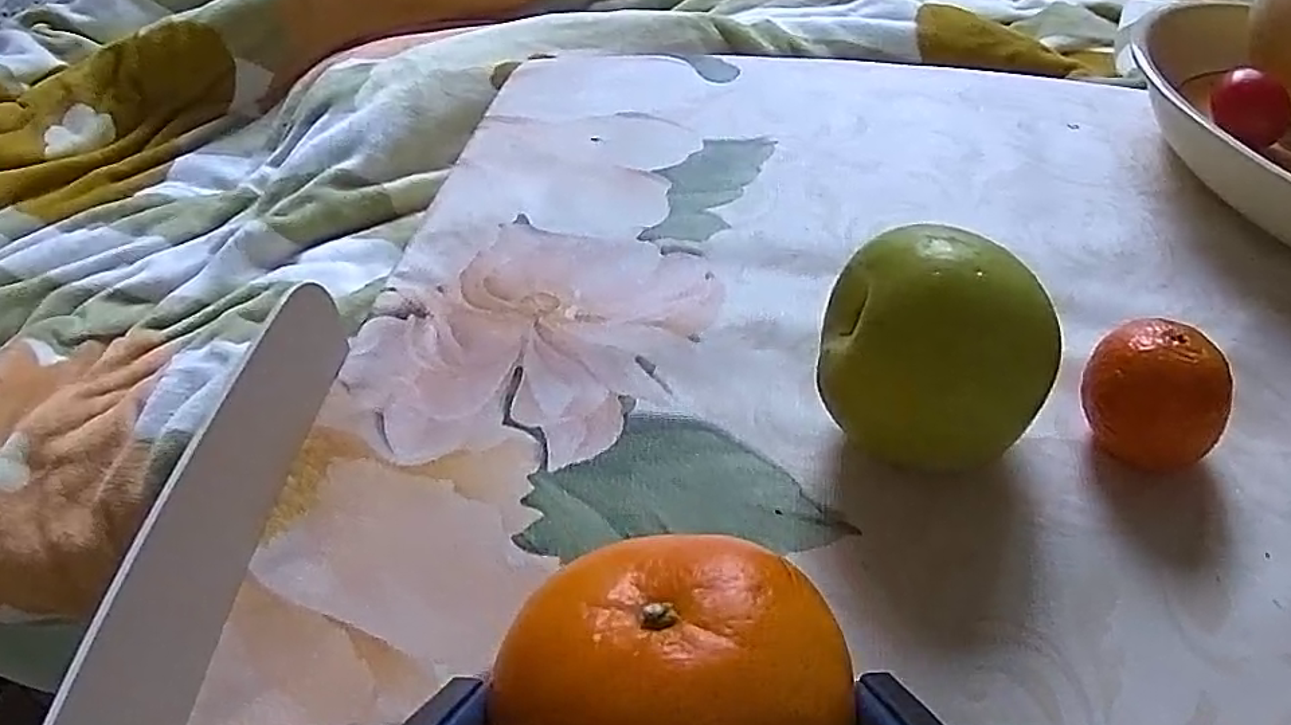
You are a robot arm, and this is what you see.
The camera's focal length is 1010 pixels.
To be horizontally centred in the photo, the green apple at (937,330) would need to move left.
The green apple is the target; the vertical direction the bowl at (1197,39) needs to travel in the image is down.
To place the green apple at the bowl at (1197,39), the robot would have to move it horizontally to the right in the image.
